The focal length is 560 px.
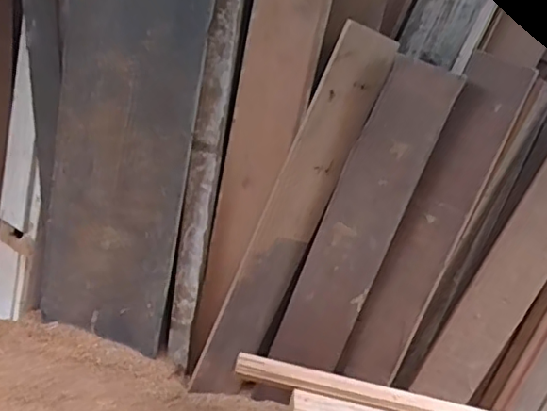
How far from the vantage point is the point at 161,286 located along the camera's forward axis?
1.159m

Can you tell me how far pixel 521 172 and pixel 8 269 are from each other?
109.3 cm

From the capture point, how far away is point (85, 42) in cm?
103.6

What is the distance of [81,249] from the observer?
116.2cm

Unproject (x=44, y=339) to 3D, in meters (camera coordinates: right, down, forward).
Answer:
(-0.496, 0.292, 1.212)

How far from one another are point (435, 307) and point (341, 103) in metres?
0.453

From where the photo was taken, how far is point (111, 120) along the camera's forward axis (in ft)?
3.399

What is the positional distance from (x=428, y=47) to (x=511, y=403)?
70.7 centimetres

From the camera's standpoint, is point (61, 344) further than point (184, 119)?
Yes

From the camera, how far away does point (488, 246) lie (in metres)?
1.065

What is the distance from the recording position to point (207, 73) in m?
0.992

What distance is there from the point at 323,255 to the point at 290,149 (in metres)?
0.217

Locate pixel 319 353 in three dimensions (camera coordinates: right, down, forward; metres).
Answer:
(0.092, 0.300, 1.127)

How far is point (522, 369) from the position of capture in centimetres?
108.1

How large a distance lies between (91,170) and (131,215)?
119mm

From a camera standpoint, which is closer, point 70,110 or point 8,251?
point 70,110

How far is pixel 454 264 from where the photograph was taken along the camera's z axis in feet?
3.490

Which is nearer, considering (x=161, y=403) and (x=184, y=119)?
(x=184, y=119)

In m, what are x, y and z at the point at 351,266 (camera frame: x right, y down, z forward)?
(0.149, 0.116, 1.068)

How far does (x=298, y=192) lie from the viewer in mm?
1054

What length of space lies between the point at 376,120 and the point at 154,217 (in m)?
0.469
